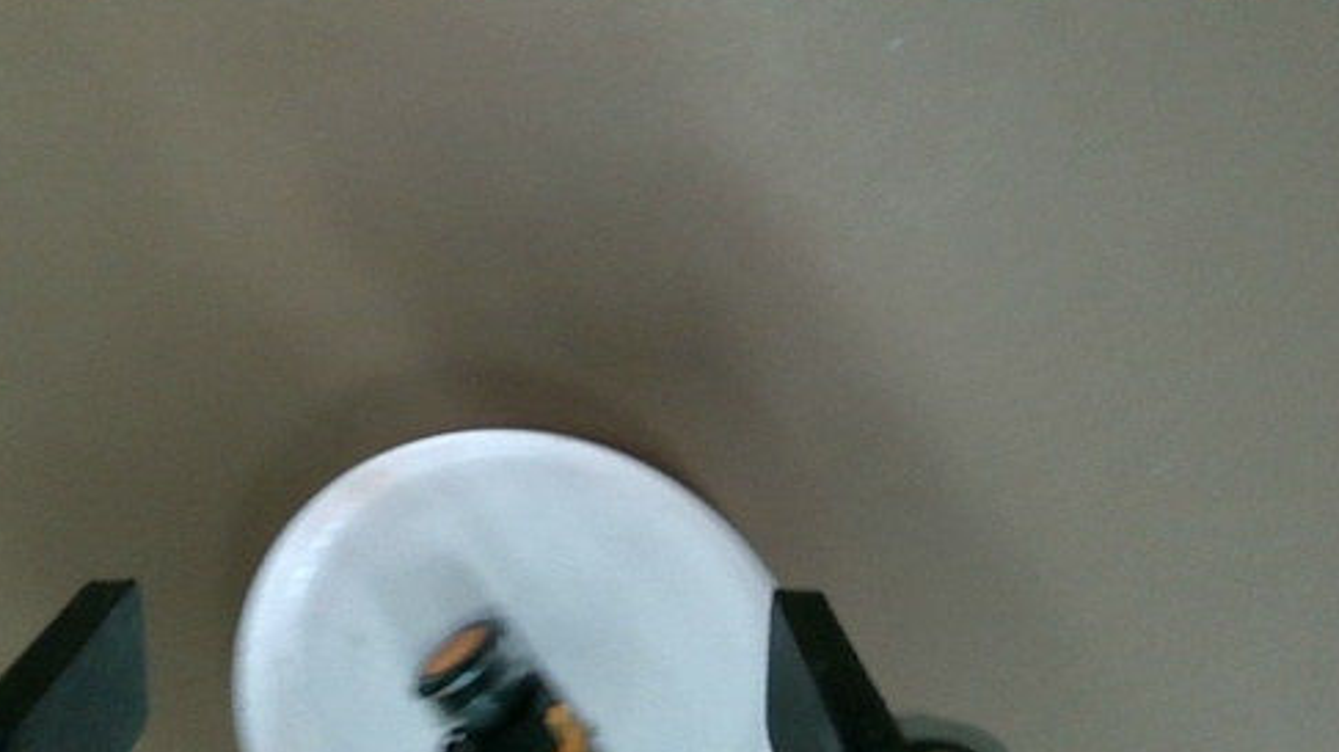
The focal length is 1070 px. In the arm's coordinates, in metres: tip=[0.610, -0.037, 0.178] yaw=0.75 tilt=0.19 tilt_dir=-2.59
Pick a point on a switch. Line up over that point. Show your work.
Switch: at (502, 731)
Going straight down, the gripper lands at: (602, 370)
Gap right in the picture ≈ -0.027 m
Gap up in the picture ≈ -0.107 m
Picture right, in the arm's axes = (cos(yaw), sin(yaw)) = (cos(0.75), sin(0.75)) = (0.732, 0.682)
Picture up, in the arm's axes = (-sin(yaw), cos(yaw)) = (-0.682, 0.732)
Move = gap right × picture right + gap up × picture up = -0.027 × (0.732, 0.682) + (-0.107) × (-0.682, 0.732) = (0.053, -0.097) m
New position = tip + move = (0.610, -0.037) + (0.053, -0.097) = (0.663, -0.134) m
Length of the move = √(0.053² + (-0.097)²) = 0.111 m
Lined up before moving (within 0.02 m)? 0.111 ≥ 0.02, so no
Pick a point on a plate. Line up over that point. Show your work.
Plate: at (334, 667)
Going straight down, the gripper lands at: (602, 370)
Gap right in the picture ≈ -0.090 m
Gap up in the picture ≈ -0.104 m
Picture right, in the arm's axes = (cos(yaw), sin(yaw)) = (cos(0.75), sin(0.75)) = (0.732, 0.682)
Picture up, in the arm's axes = (-sin(yaw), cos(yaw)) = (-0.682, 0.732)
Move = gap right × picture right + gap up × picture up = -0.090 × (0.732, 0.682) + (-0.104) × (-0.682, 0.732) = (0.005, -0.138) m
New position = tip + move = (0.610, -0.037) + (0.005, -0.138) = (0.615, -0.175) m
Length of the move = √(0.005² + (-0.138)²) = 0.138 m
Lined up before moving (within 0.02 m)? 0.138 ≥ 0.02, so no
